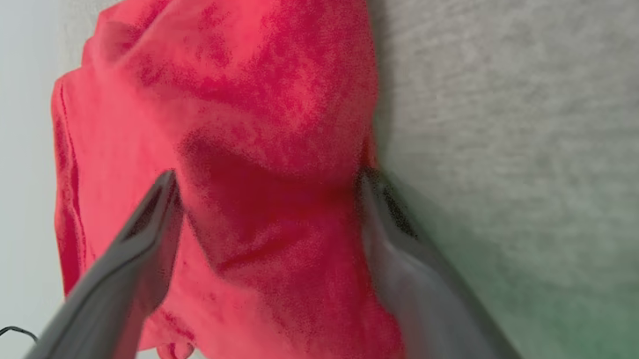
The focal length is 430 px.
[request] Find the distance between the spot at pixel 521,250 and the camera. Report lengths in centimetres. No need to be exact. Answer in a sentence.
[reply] Measured from the camera, the spot at pixel 521,250 is 9 cm away.
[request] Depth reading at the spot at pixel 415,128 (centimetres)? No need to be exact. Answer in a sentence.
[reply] As far as I can tell, the spot at pixel 415,128 is 10 cm from the camera.
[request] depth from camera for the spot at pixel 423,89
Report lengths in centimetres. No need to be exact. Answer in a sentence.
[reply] The spot at pixel 423,89 lies at roughly 9 cm from the camera.
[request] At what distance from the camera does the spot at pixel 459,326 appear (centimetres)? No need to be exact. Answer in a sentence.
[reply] The depth at the spot at pixel 459,326 is 7 cm.
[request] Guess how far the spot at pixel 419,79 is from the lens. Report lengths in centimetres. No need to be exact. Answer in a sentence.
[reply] The spot at pixel 419,79 has a depth from the camera of 9 cm.
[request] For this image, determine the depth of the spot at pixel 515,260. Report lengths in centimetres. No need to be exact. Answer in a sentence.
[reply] The distance between the camera and the spot at pixel 515,260 comes out to 9 cm.
